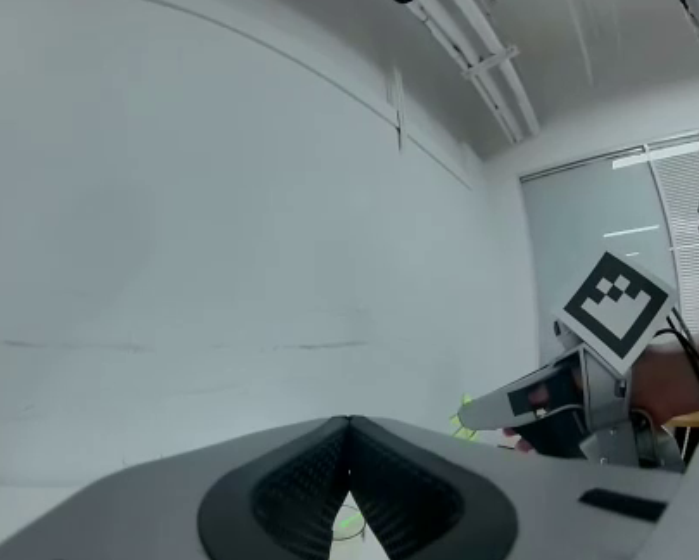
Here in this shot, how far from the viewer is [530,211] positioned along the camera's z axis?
5.875ft

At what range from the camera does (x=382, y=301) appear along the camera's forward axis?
3.212ft

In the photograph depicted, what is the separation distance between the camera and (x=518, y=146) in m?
1.872

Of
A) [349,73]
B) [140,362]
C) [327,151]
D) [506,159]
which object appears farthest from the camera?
[506,159]

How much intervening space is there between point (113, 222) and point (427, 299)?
116.8 cm

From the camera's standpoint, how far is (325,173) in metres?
0.869

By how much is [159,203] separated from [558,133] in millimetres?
2599

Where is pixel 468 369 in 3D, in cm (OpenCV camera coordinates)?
(70.9, 52.4, 141.7)

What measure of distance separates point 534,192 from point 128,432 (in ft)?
8.509

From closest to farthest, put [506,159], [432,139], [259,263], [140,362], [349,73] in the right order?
[140,362], [259,263], [349,73], [432,139], [506,159]

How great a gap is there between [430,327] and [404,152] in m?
0.868

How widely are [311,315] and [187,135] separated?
607mm

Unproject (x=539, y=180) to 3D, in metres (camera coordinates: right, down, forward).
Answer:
(1.508, -0.807, 1.754)

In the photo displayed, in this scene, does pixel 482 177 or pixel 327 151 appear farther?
pixel 482 177

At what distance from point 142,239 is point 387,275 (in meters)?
0.811

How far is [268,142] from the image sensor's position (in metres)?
0.733

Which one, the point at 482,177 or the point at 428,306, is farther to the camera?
the point at 482,177

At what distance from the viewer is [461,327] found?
4.586ft

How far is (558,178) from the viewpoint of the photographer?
1.643 m

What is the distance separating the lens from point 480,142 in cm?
212.7

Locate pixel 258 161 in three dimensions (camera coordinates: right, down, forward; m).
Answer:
(-0.264, -0.346, 0.703)

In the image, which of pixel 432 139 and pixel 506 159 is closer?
pixel 432 139

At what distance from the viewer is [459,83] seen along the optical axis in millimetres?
1995
